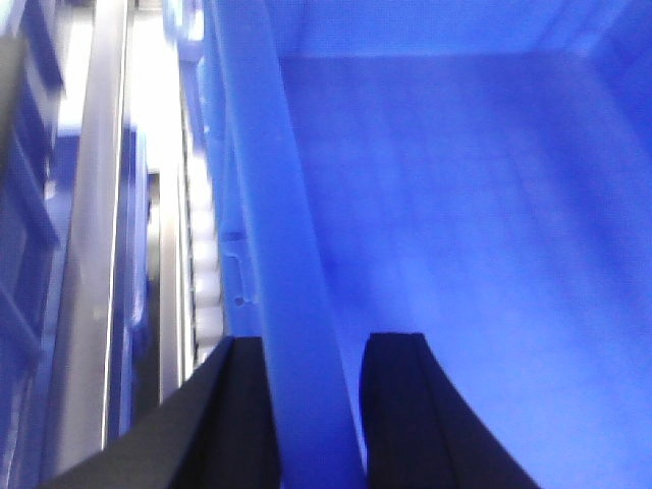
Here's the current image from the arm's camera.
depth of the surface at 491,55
About 37 cm
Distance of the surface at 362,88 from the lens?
About 34 cm
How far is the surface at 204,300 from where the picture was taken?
About 42 cm
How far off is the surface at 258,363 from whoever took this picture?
About 10 cm
